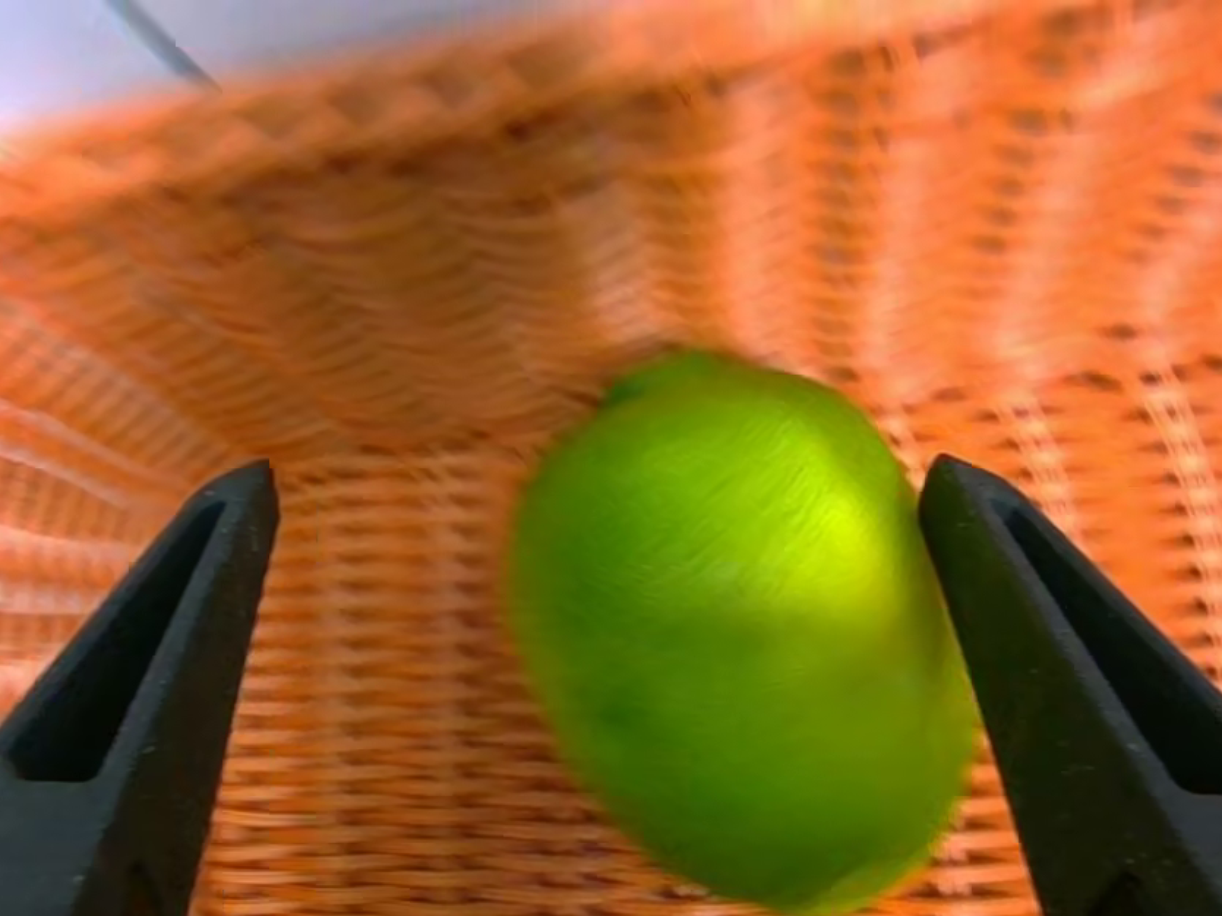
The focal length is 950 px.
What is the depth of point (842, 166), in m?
0.13
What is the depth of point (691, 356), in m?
0.17
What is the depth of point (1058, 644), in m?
0.09
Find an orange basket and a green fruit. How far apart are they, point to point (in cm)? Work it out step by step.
Orange basket: at (1052, 217), depth ≈ 14.0 cm
Green fruit: at (728, 609), depth ≈ 12.0 cm
Offset across the image ≈ 7.8 cm
Depth offset = 14.0 − 12.0 = 2.0 cm
Total distance = √(offset across the image² + depth offset²) = √(7.8² + 2.0²) = 8.1 cm
